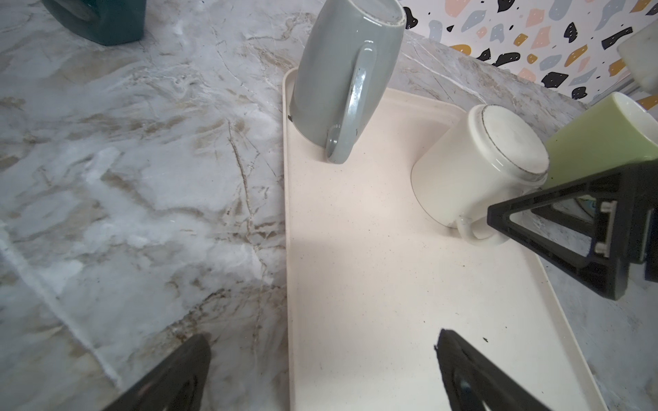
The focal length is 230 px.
Zoomed in at the top of this image and scrolling down, which of the grey mug at <355, 39> or the handle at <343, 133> comes into view first?
[1] the grey mug
[2] the handle
-> 1
If the arm must grab whichever item is horizontally nearer the left edge of the image, which does it take, the handle or the white mug at <485, 163>?
[1] the handle
[2] the white mug
-> 1
Relative to the white mug at <485, 163>, is a rightward gripper move in the camera view a move away from or toward it?
[1] away from
[2] toward
-> 2
With image rows numbered from the top starting at zero, is the row number of the grey mug at <355, 39> larger than that of the handle?
[1] no
[2] yes
-> 1
